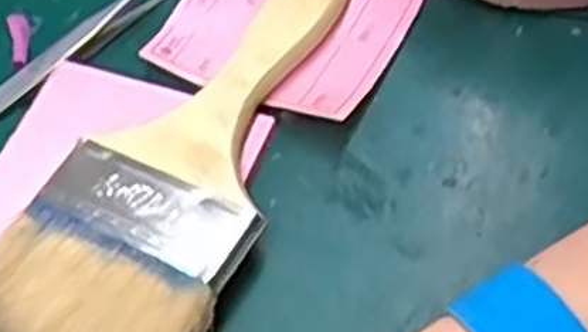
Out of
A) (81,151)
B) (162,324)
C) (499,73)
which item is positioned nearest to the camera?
(162,324)

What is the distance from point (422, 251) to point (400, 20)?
0.316 ft

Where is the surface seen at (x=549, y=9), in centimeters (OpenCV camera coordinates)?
(9.5, -5.8, 36.1)

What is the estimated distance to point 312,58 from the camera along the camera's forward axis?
0.35 meters

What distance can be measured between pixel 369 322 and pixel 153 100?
112 millimetres

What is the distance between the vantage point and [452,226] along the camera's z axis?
0.32 metres

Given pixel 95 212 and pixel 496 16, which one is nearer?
pixel 95 212

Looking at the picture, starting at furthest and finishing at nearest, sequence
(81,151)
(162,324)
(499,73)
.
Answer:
(499,73) → (81,151) → (162,324)

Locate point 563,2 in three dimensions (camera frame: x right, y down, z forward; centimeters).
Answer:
(10.0, -6.1, 36.1)

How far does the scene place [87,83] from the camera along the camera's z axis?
0.35 meters

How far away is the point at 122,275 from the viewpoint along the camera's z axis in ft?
0.95

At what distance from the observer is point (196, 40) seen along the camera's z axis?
365 mm

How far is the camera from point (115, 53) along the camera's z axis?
1.196 ft

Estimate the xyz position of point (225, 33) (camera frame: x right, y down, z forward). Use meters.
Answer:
(-0.026, -0.050, 0.368)

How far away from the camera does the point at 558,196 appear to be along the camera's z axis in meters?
0.32

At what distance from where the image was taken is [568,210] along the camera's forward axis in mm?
318

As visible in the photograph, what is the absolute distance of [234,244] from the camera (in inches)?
11.68

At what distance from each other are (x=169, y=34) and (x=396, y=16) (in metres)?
0.09

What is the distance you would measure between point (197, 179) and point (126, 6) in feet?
0.33

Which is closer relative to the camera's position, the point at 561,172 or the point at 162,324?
the point at 162,324

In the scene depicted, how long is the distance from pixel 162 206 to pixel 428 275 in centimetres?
8.7

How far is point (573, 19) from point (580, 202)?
78mm

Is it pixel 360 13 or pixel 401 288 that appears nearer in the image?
pixel 401 288
